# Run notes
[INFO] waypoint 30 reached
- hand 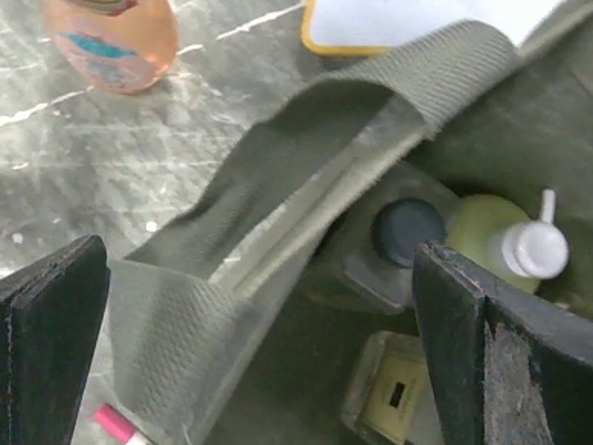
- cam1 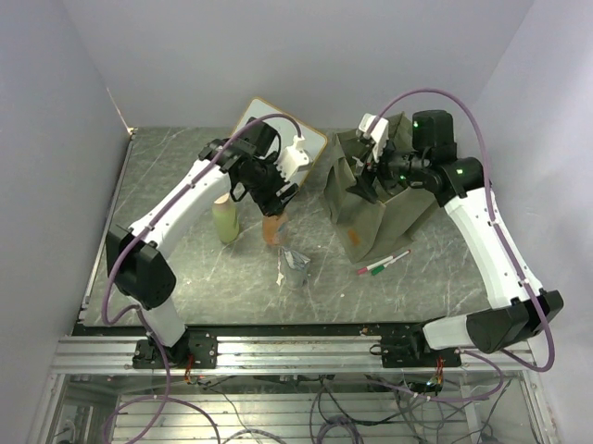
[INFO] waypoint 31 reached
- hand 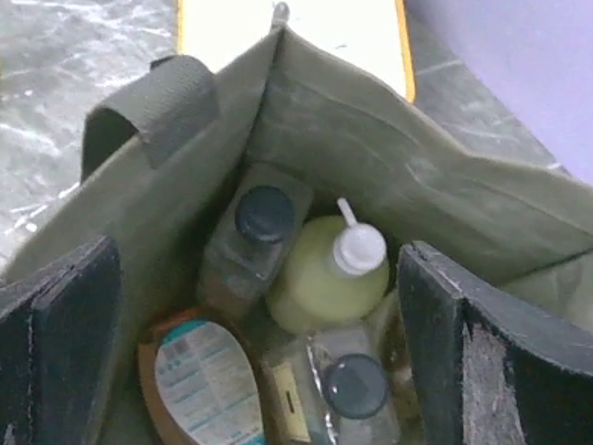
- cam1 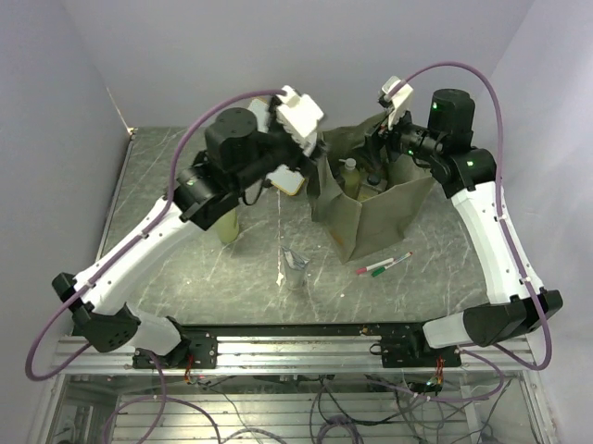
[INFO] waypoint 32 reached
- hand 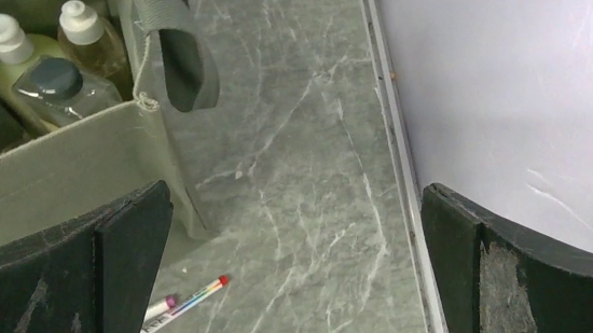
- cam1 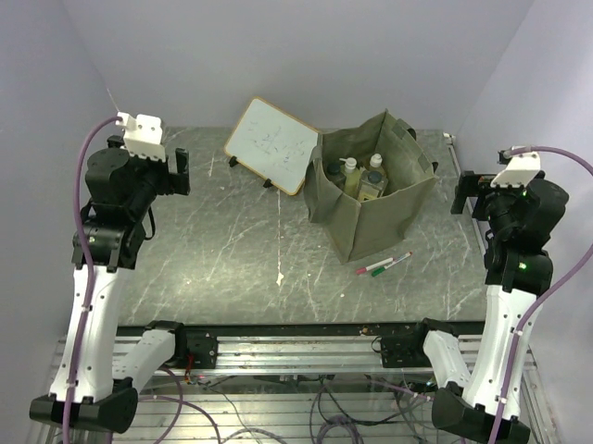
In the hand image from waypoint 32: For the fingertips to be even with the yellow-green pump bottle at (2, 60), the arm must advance 21.4 cm.
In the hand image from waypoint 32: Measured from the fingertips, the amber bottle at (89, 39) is 30.8 cm away.
